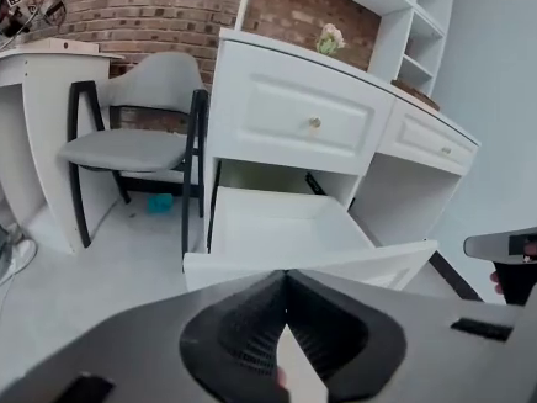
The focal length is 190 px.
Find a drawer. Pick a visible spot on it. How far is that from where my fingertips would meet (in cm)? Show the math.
Where the fingertips would meet: at (294, 264), depth: about 11.0 cm
Drawer: at (281, 110), depth: about 34.9 cm
Forward = object depth - fingertip depth = 34.9 - 11.0 = 23.9 cm
Right of the fingertips: about -0.8 cm
Down from the fingertips: about -18.7 cm
Total distance = sqrt(forward^2 + right^2 + down^2) = sqrt(23.9^2 + (-0.8)^2 + (-18.7)^2) = 30.4 cm
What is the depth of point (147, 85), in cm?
66.6
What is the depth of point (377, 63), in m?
0.832
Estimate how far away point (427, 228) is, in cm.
77.5
